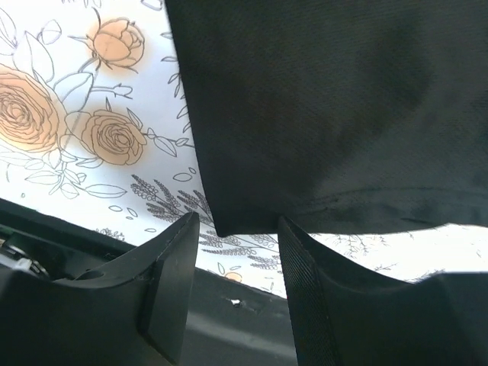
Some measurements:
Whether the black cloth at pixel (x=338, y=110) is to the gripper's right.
Yes
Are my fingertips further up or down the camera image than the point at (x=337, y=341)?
The fingertips are further up in the camera image.
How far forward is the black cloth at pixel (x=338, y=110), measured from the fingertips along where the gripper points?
Close to 0.015 meters.
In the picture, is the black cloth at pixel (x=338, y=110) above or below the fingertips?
The black cloth at pixel (x=338, y=110) appears above the fingertips in the picture.
